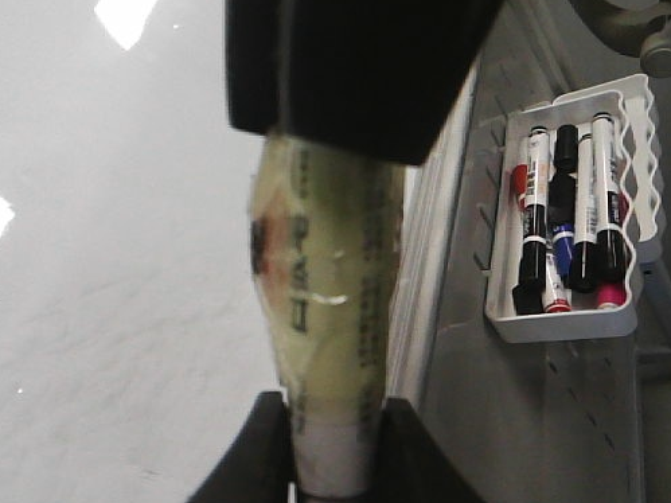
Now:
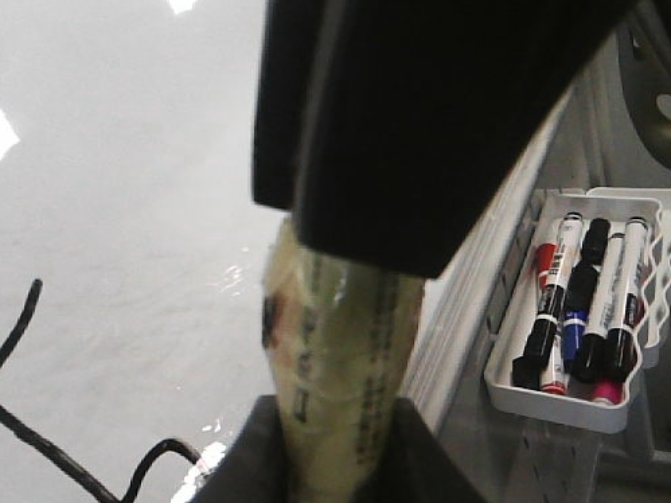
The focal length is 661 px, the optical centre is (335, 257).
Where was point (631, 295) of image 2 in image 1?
[611, 192]
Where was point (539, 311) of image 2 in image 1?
[525, 234]
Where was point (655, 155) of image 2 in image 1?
[613, 46]
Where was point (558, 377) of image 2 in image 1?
[559, 294]
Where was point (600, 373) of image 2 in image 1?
[598, 278]
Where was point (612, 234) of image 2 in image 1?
[581, 137]
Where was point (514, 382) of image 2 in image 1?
[517, 311]
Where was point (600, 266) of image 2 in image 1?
[576, 173]
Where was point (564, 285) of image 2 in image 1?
[543, 202]
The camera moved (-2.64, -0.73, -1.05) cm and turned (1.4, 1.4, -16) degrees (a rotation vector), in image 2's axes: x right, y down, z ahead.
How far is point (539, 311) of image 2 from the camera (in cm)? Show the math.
Match in image 1: (525, 234)
Lens distortion: small
Without the rotation = (525, 234) rotated by (-1.4, -1.4, 16) degrees = (505, 301)
Disparity in x = 505 − 539 = -34 px
Pixels from centre = 505 − 335 = 170 px
Depth = (focal length × move right − pixels from centre × move ahead) / disparity = (661 × (-2.64) − 170 × (-1.05)) / (-34) = (-1745.04 − (-178.5)) / (-34) = -1566.54 / (-34) = 46.1 cm
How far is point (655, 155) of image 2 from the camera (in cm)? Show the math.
Match in image 1: (613, 46)
Lens distortion: small
Without the rotation = (613, 46) rotated by (-1.4, -1.4, 16) degrees = (637, 146)
Disparity in x = 637 − 655 = -18 px
Pixels from centre = 637 − 335 = 302 px
Depth = (focal length × move right − pixels from centre × move ahead) / disparity = (661 × (-2.64) − 302 × (-1.05)) / (-18) = (-1745.04 − (-317.1)) / (-18) = -1427.94 / (-18) = 79.3 cm
